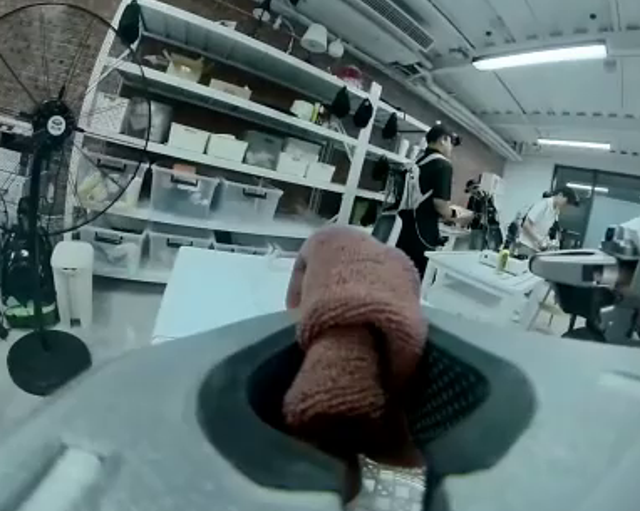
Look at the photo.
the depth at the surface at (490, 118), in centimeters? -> Roughly 332.6 centimeters
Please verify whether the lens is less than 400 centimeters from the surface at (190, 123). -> Yes
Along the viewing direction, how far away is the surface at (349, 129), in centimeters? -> Roughly 225.9 centimeters
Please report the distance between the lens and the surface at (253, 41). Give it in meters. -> Roughly 1.292 meters
